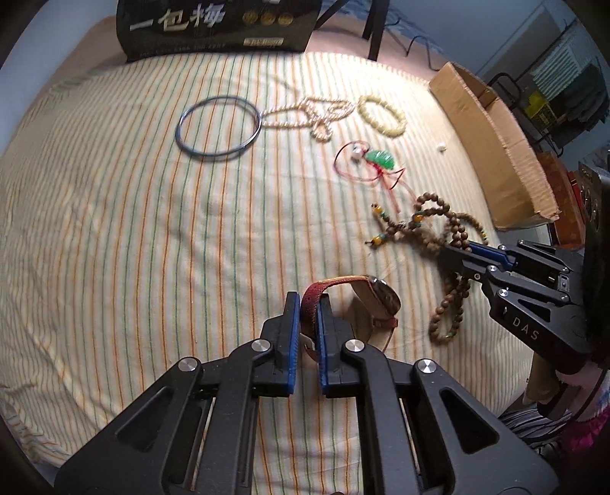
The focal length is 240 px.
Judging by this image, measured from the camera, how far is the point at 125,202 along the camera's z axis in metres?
0.126

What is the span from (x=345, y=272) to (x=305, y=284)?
0.092ft

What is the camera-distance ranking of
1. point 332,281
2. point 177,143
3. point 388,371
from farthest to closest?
point 177,143, point 332,281, point 388,371

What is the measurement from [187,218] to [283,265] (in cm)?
6.9

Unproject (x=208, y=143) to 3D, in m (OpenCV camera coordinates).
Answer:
(-0.073, -0.073, 0.155)

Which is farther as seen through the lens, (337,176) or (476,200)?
(476,200)

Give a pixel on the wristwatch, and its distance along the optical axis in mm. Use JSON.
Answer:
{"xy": [376, 301], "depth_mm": 124}

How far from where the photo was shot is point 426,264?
171 millimetres

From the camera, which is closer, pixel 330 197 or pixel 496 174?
pixel 330 197

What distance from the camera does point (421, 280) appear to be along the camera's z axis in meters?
0.165

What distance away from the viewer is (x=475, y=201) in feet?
0.712

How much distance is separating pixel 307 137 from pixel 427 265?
0.470 feet

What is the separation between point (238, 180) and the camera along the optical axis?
0.152m

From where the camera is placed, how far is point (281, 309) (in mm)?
136

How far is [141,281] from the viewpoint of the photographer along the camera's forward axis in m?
0.118

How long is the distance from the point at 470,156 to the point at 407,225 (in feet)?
0.587

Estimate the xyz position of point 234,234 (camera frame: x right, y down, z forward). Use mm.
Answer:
(-44, -4, 141)

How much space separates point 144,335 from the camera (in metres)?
0.109
